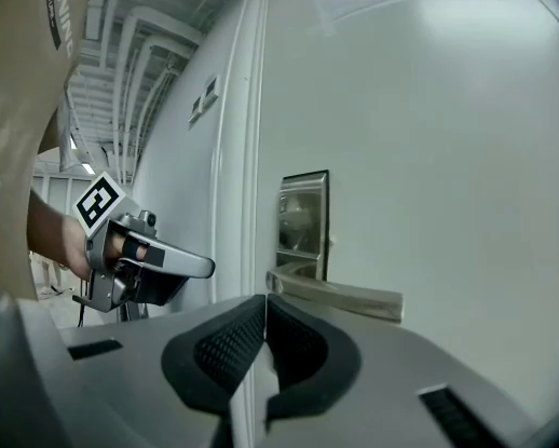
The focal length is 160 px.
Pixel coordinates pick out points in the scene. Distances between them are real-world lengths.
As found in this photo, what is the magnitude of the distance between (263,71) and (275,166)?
233 mm

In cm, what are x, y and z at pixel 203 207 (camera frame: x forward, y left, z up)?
(39.8, 19.9, 4.1)

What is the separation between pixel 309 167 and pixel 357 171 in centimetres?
6.4

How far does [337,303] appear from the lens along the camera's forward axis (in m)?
0.116

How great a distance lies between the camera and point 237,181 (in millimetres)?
289

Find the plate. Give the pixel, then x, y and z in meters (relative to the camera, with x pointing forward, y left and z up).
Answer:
[302,220], at (0.204, -0.029, 0.004)

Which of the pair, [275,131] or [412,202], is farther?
[275,131]

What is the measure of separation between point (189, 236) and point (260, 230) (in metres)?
0.317

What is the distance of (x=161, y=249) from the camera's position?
148mm

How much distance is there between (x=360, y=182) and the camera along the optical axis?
167 mm

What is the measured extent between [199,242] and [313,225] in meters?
0.340

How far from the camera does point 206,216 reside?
1.254 feet

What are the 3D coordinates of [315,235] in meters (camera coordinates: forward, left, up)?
(0.192, -0.043, -0.014)

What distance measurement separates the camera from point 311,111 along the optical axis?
20.3 centimetres

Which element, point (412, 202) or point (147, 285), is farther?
point (147, 285)

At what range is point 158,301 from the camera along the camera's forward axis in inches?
6.69

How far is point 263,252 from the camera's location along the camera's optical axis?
261mm
